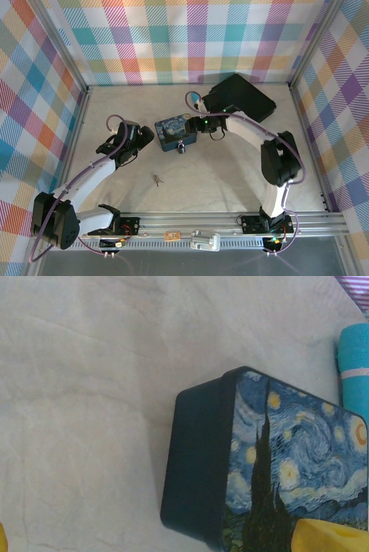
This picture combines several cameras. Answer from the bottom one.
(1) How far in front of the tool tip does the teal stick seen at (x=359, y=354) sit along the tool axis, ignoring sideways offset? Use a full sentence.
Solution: The gripper's remaining advance to be level with the teal stick seen at (x=359, y=354) is 0.293 meters.
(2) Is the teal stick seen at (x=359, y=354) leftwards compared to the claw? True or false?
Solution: False.
